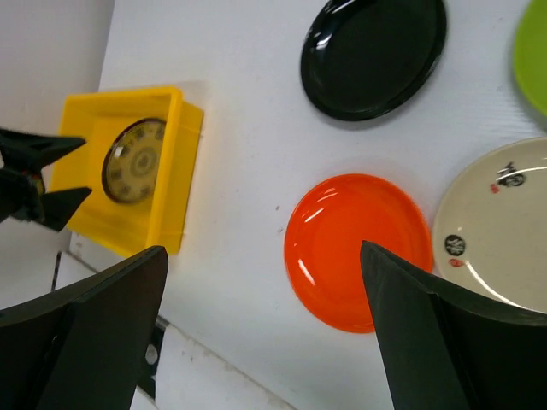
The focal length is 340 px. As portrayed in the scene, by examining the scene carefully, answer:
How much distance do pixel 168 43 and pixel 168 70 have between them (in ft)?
0.158

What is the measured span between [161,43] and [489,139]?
528mm

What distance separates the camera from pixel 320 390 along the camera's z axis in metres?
0.345

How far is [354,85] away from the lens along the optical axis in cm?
34.5

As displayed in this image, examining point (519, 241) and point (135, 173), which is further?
point (135, 173)

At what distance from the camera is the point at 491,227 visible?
267 millimetres

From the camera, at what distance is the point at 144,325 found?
4.81 inches

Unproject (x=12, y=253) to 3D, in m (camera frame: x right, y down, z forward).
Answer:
(-0.531, 0.093, 0.675)

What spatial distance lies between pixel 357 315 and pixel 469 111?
20.6 cm

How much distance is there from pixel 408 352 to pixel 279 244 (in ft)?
0.970

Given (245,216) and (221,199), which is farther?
(221,199)

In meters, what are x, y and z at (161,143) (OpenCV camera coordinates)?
(-0.173, -0.099, 0.516)

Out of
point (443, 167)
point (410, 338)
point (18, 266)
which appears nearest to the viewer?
point (410, 338)

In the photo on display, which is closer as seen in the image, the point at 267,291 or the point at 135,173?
the point at 267,291

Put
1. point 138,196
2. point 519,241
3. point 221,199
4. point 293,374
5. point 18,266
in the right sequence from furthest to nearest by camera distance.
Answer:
point 18,266 → point 138,196 → point 221,199 → point 293,374 → point 519,241

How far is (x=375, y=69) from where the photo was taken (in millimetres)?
332

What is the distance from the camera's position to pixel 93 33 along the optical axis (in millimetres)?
716

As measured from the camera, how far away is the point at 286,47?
409 mm

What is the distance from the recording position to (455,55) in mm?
294

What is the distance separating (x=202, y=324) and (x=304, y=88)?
1.080ft

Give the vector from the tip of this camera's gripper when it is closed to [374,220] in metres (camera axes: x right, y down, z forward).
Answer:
(0.100, -0.007, 0.171)

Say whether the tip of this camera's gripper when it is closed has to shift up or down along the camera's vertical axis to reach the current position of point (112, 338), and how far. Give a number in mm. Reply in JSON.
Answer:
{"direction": "down", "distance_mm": 20}

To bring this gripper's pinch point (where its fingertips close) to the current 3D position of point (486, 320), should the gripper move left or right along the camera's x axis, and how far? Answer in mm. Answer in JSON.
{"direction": "right", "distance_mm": 46}

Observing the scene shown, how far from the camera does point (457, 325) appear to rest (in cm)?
7.0

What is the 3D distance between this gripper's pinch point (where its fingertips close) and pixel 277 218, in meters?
0.247

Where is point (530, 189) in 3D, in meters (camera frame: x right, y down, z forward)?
(0.194, -0.014, 0.254)

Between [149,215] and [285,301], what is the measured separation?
0.285m
